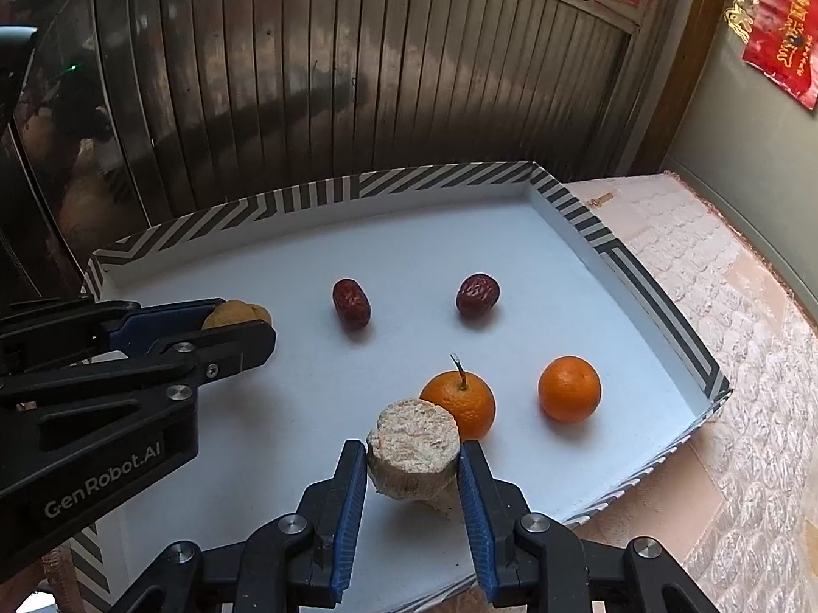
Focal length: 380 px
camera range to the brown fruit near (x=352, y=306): 7.0 in
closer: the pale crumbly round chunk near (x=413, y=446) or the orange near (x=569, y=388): the pale crumbly round chunk
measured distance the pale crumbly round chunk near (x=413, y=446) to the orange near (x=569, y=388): 3.4 in
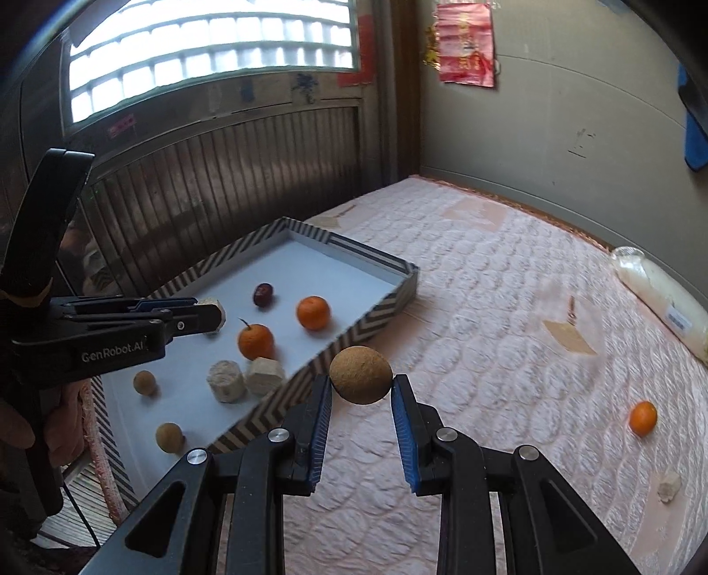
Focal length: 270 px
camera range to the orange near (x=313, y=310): 9.4 in
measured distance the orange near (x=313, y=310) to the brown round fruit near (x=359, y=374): 5.3 in
